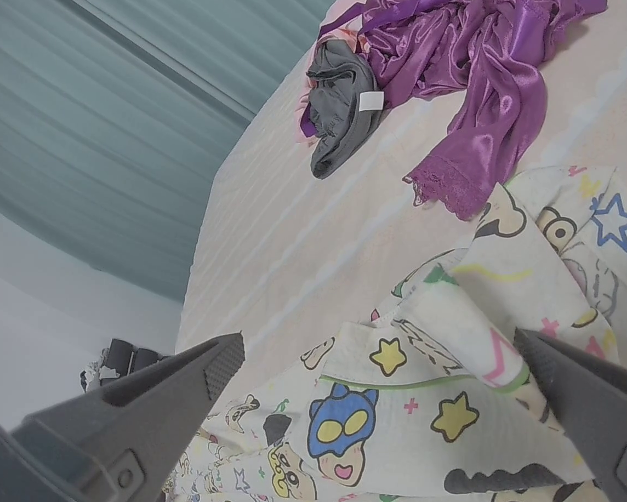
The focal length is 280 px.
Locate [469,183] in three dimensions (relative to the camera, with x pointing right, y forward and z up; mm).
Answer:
(89, 143, 37)

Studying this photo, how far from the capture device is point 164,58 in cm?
116.8

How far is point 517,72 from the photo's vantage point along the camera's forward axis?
0.136 m

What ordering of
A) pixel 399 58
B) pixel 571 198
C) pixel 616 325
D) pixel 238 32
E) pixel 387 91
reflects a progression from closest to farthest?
pixel 616 325, pixel 571 198, pixel 399 58, pixel 387 91, pixel 238 32

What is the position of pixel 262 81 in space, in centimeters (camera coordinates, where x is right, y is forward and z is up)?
(-30.1, 133.7, 86.8)

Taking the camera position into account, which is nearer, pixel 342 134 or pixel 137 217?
pixel 342 134

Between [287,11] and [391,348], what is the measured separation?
156.6 cm

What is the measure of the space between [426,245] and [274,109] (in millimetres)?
855

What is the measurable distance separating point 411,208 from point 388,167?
6.2 centimetres

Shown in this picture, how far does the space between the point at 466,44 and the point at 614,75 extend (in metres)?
0.125

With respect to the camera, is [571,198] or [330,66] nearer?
[571,198]

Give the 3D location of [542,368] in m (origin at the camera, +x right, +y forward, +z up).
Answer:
(0.066, 0.066, -0.039)

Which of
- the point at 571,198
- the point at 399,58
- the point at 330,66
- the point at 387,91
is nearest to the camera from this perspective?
the point at 571,198

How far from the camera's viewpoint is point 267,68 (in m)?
1.295

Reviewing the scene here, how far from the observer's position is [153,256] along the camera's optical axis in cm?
200.7

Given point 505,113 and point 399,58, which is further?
point 399,58

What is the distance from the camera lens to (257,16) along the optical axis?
3.652 ft

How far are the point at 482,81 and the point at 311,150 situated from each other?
0.967ft

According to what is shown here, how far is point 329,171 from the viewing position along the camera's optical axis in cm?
33.6

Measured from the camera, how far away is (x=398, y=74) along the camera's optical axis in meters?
0.244

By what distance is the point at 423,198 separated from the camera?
17.8cm

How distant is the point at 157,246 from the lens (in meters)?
1.960

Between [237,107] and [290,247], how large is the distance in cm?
134.8
